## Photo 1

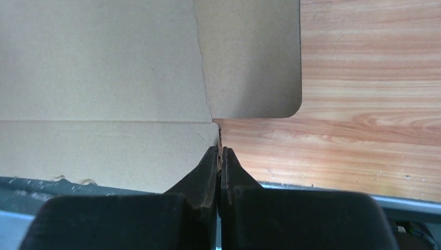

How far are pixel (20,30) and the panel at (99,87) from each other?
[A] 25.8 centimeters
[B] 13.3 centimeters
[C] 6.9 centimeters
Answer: [C] 6.9 centimeters
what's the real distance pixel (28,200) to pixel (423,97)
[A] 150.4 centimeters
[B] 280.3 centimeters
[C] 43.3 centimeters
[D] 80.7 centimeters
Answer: [C] 43.3 centimeters
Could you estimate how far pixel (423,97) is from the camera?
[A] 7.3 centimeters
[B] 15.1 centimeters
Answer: [B] 15.1 centimeters
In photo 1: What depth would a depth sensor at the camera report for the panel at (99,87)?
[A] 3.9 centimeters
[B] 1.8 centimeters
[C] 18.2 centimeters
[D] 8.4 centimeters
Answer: [C] 18.2 centimeters
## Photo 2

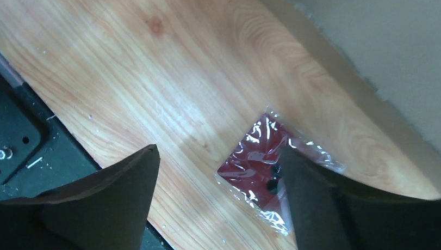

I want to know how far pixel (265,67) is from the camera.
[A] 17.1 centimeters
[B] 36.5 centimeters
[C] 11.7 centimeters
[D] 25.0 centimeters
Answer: [A] 17.1 centimeters
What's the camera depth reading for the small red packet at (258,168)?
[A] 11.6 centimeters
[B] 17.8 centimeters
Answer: [B] 17.8 centimeters
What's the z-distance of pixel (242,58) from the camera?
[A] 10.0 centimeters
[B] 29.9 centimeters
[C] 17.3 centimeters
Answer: [C] 17.3 centimeters
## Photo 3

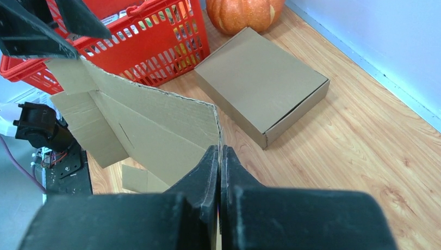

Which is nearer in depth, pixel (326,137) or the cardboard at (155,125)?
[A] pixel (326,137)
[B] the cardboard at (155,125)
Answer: [B] the cardboard at (155,125)
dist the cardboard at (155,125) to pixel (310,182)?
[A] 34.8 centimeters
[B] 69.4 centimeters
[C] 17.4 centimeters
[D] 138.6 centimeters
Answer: [A] 34.8 centimeters
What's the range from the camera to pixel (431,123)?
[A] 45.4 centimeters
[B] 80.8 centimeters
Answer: [A] 45.4 centimeters
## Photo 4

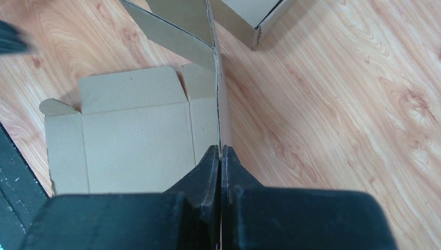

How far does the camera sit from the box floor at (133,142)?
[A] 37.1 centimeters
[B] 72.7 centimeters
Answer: [A] 37.1 centimeters
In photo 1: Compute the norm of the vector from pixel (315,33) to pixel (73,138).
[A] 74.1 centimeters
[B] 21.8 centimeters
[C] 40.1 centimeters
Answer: [B] 21.8 centimeters
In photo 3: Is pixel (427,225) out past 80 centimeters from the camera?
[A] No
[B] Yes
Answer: [A] No
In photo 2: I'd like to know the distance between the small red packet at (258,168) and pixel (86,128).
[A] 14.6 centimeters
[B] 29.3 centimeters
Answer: [A] 14.6 centimeters
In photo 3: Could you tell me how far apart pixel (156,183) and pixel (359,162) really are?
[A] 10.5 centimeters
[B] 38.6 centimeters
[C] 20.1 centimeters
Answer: [B] 38.6 centimeters
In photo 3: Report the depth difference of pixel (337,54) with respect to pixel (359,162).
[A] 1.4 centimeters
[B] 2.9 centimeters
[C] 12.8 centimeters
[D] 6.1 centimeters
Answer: [C] 12.8 centimeters
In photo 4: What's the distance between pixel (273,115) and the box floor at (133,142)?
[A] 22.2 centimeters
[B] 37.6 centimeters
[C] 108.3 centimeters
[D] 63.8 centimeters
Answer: [A] 22.2 centimeters
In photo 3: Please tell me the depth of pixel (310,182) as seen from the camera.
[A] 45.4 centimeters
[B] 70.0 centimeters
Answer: [A] 45.4 centimeters
